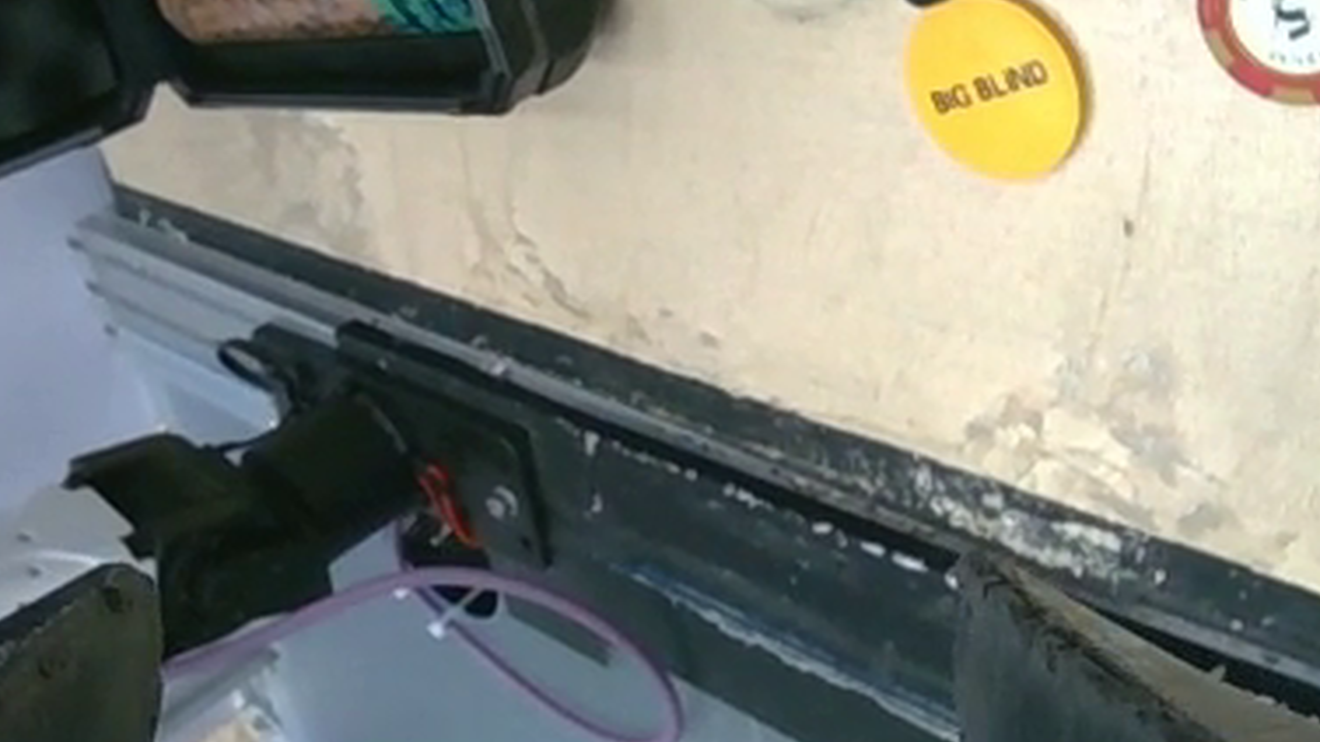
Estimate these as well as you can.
need width of the yellow disc
Use cm. No need to be exact. Say it as you would aloud. five centimetres
